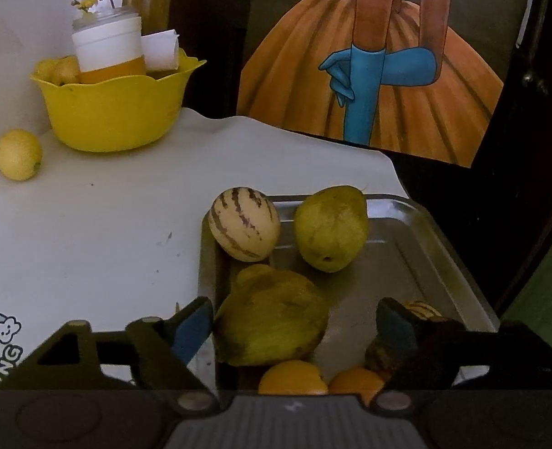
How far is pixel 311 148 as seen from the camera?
44.8 centimetres

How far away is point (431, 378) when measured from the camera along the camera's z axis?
0.210 ft

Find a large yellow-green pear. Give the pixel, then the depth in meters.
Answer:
[271, 322], 0.151 meters

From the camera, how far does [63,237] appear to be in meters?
0.241

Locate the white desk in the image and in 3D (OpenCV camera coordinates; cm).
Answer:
(87, 233), at (-15.7, 0.8, 25.0)

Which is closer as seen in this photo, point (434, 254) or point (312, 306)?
point (312, 306)

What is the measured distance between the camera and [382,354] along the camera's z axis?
160 mm

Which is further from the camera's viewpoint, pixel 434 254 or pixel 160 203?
pixel 160 203

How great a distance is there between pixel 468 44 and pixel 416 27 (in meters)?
0.132

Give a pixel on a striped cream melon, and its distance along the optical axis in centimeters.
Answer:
(243, 223), 22.9 centimeters

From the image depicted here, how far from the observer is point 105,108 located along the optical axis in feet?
0.966

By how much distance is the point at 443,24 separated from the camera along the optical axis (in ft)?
1.836

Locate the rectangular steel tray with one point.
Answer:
(418, 251)

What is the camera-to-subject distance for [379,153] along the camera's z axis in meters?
0.478

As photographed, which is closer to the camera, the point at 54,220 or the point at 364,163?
the point at 54,220

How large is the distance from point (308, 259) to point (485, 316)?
0.460 ft

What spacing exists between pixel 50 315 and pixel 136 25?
1.004 ft

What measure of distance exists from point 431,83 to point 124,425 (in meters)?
0.782

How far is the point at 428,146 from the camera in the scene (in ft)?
2.411

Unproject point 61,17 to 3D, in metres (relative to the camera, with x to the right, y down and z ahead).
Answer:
(-0.297, -0.278, 0.323)

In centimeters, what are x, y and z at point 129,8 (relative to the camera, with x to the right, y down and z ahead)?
(-17.1, -24.3, 29.9)
